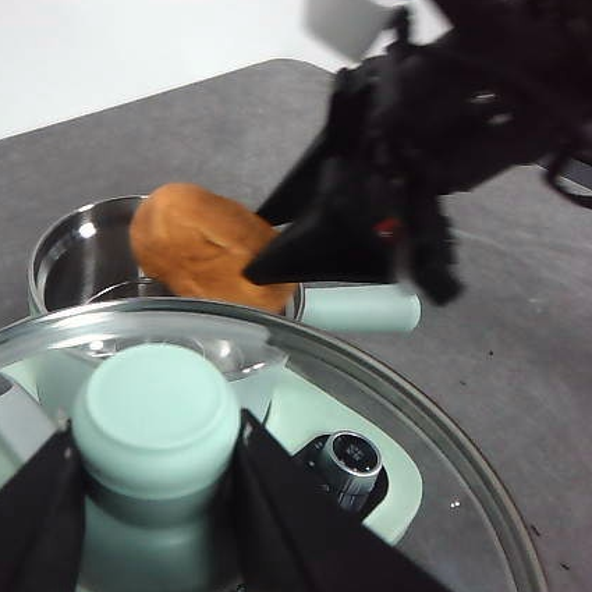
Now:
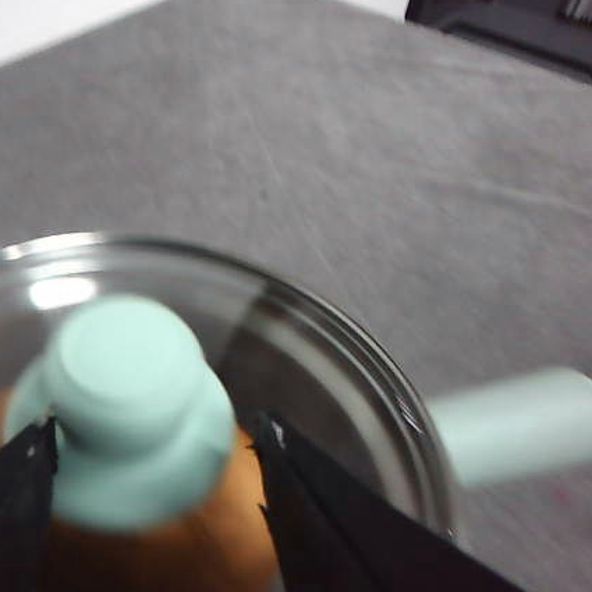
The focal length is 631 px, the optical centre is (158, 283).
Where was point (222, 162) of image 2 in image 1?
[250, 189]
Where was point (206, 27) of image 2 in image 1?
[253, 97]
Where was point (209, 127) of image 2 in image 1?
[245, 166]
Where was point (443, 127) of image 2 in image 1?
hidden
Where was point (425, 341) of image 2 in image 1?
hidden
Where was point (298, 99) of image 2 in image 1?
hidden
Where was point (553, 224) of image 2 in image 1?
[478, 253]
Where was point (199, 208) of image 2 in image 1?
hidden
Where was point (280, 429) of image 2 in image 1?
on the gripper
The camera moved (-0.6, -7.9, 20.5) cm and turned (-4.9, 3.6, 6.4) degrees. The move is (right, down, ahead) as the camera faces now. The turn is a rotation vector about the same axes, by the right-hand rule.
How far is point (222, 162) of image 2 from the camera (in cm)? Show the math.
Same point in image 1: (250, 189)
Lens distortion: small
Corrected for the turn = (250, 189) rotated by (4.9, -3.6, -6.4) degrees = (197, 126)
Shift in y = 126 - 162 = -36 px
Pixels from centre = 126 - 283 = -157 px
Depth = (focal length * move down - pixels from centre * move ahead) / shift = (631 * (-7.9) - (-157) * 20.5) / (-36) = (-4984.9 - (-3218.5)) / (-36) = -1766.4 / (-36) = 49.1 cm
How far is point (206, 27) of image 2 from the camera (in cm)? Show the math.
Same point in image 1: (253, 97)
Lens distortion: small
Corrected for the turn = (253, 97) rotated by (4.9, -3.6, -6.4) degrees = (190, 31)
Shift in x = 190 - 206 = -16 px
Pixels from centre = 190 - 158 = 32 px
Depth = (focal length * move right - pixels from centre * move ahead) / shift = (631 * (-0.6) - 32 * 20.5) / (-16) = (-378.6 - 656) / (-16) = -1034.6 / (-16) = 64.7 cm
